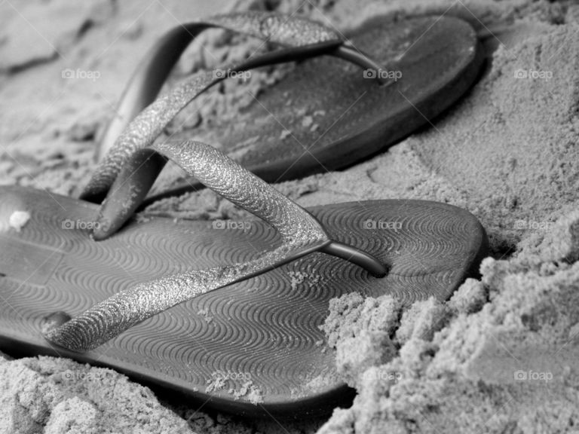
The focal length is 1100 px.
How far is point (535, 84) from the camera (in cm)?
49.6
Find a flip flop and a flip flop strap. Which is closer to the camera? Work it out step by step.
Flip flop: at (184, 273), depth ≈ 43.6 cm
Flip flop strap: at (173, 104), depth ≈ 49.9 cm
Comparison: 43.6 < 49.9
Closer to the camera: flip flop
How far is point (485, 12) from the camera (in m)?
0.560
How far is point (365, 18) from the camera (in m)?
0.603
